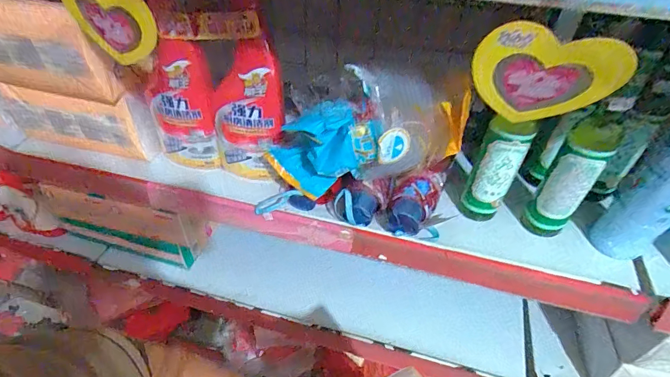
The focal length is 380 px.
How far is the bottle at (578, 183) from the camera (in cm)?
43.0
